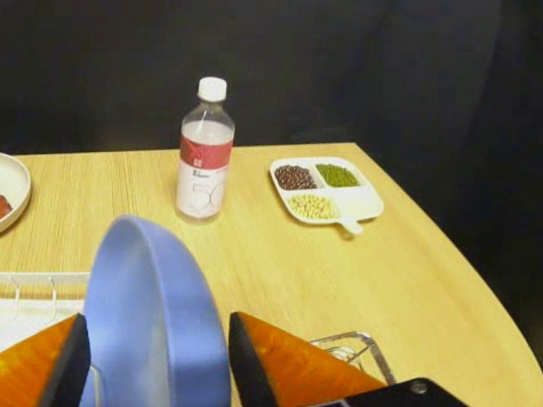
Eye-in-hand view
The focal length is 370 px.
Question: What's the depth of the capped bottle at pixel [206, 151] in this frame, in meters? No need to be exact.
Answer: About 0.38 m from the camera.

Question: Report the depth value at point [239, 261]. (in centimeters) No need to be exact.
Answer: 41 cm or so.

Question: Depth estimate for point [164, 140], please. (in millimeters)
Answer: It's about 616 mm away.

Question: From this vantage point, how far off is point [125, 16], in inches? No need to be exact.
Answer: I'd say 18 in.

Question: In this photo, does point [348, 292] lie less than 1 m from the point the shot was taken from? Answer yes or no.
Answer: Yes.

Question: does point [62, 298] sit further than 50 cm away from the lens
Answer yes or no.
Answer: No.

